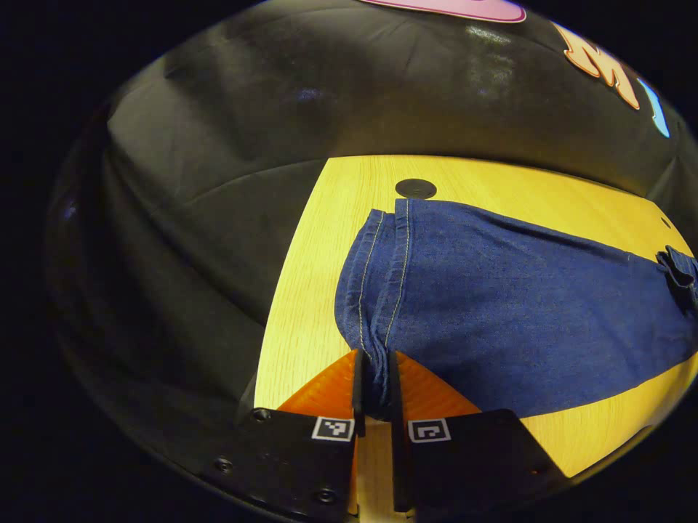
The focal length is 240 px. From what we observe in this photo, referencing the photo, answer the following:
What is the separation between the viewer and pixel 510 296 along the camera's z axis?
0.128 meters

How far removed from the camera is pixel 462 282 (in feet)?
0.463

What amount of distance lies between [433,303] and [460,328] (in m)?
0.025

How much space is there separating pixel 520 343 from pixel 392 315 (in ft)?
0.284

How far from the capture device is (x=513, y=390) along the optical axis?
90mm

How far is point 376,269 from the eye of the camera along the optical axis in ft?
0.537

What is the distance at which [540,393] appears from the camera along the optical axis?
8.2cm

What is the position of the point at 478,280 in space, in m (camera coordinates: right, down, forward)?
(0.087, 0.015, 0.140)

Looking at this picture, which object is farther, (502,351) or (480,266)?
(480,266)

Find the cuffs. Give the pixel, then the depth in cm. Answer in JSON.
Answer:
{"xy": [384, 261], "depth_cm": 16.8}

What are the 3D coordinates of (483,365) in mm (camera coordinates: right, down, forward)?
(76, 70, 106)

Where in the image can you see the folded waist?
[683, 272]

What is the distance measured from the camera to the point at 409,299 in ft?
0.464

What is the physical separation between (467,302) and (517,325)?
0.039 m

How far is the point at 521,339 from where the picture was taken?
0.108 meters

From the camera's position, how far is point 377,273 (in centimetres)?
16.1

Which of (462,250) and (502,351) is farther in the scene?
(462,250)

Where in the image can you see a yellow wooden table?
(305, 290)

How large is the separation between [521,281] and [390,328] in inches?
4.14
